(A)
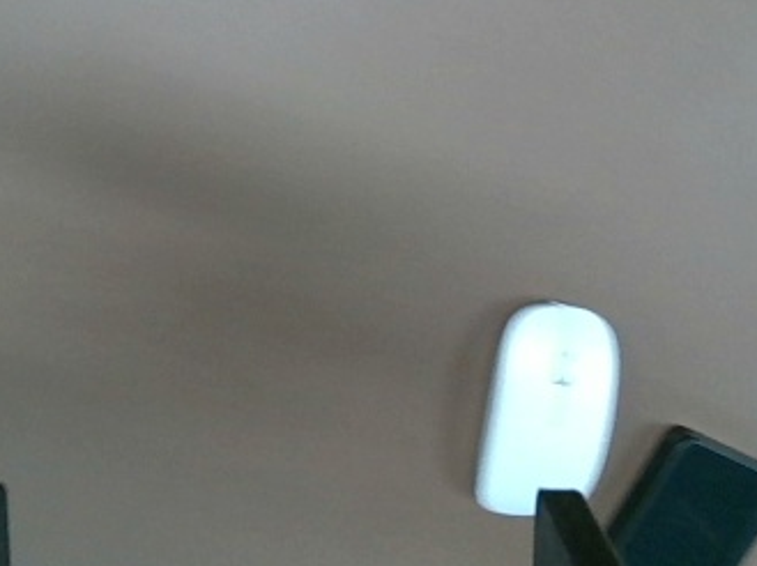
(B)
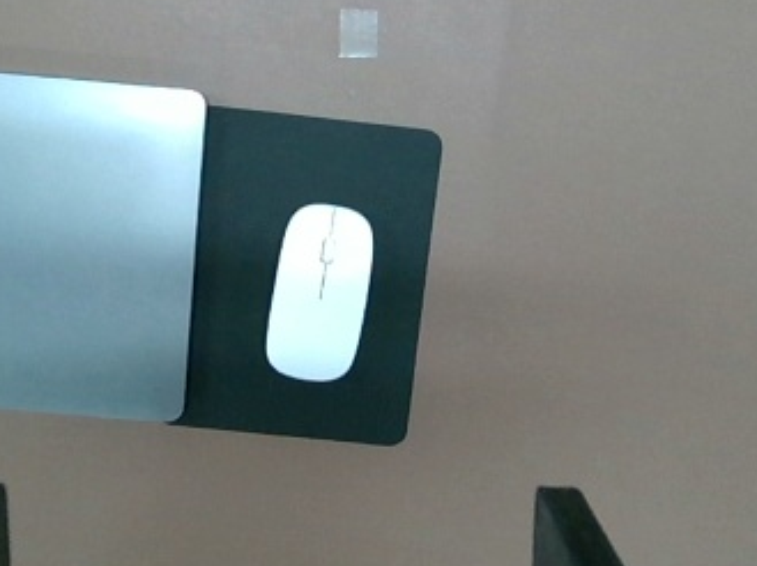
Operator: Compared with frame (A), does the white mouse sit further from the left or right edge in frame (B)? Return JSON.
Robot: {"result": "right"}
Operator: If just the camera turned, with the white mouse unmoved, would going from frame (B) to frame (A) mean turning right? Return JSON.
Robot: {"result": "no"}
